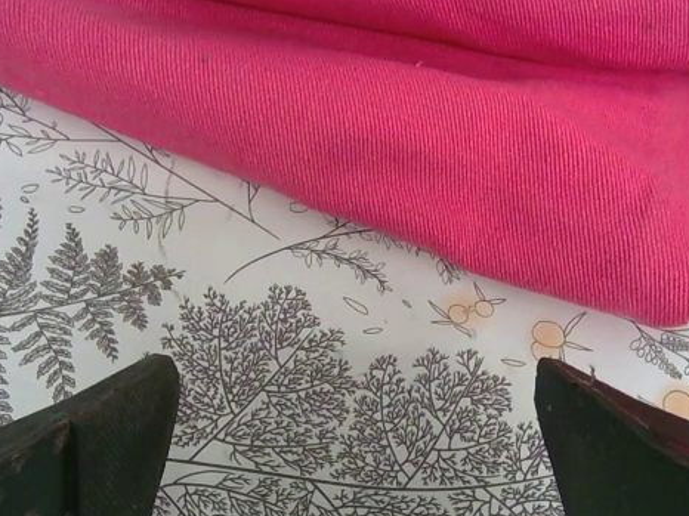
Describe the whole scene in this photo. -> A bright pink ribbed cloth lies across the top of the view on a white surface printed with black line drawings of ferns, sprigs and leaves, with a few pale orange round shapes at the right. Two dark gripper fingers reach in from the bottom left and bottom right corners.
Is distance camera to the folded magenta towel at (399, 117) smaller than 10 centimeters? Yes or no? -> No.
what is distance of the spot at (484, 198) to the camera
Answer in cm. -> 18.3
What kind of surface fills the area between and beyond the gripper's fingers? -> A white surface with botanical line drawings
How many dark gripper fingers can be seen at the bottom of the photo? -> Two
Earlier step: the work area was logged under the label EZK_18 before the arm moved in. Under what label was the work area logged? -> EZK_18
